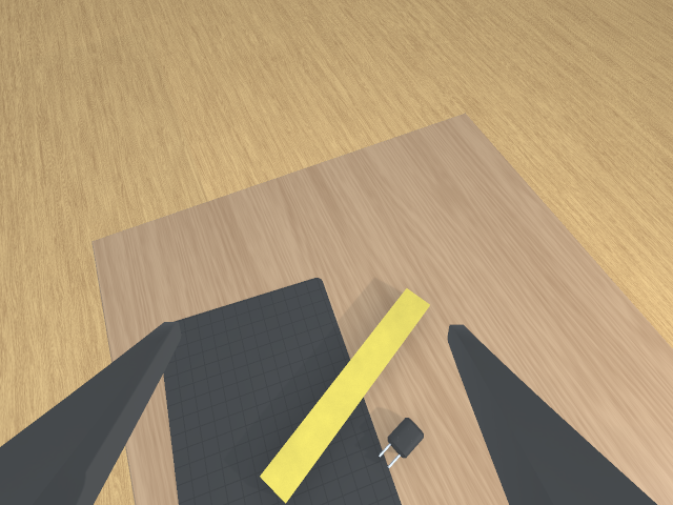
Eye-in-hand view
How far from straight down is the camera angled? About 28°
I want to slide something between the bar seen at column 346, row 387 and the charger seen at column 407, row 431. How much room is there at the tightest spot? About 4.2 cm
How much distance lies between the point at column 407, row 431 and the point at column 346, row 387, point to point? About 7.3 cm
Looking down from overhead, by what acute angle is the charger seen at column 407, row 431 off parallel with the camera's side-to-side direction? About 42°
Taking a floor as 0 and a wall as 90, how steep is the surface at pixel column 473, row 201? About 0°
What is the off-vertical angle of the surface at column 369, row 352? About 90°
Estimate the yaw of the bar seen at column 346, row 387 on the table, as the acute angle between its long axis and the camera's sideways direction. About 51°
